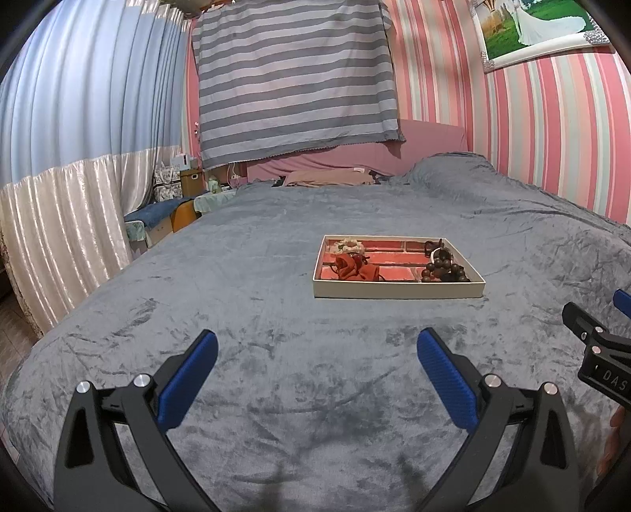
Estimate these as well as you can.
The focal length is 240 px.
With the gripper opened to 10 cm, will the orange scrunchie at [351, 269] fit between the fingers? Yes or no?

yes

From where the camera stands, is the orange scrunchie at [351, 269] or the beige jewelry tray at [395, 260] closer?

the orange scrunchie

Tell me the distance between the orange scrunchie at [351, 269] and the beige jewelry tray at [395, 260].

16.3 cm

